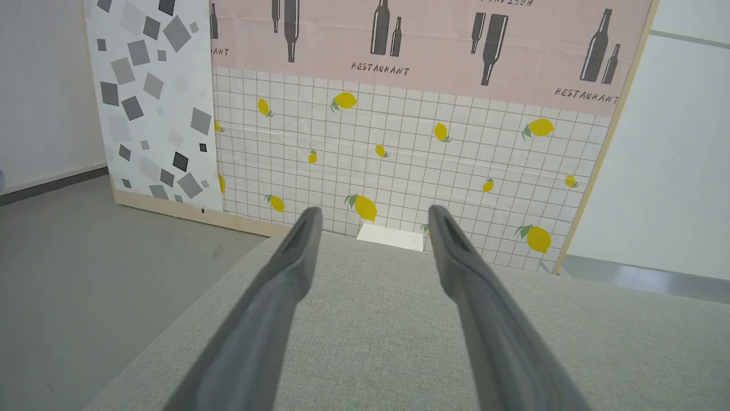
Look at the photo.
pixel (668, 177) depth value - 92.4 cm
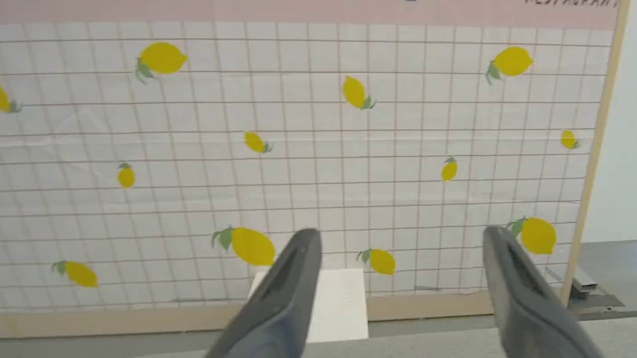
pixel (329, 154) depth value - 78.6 cm
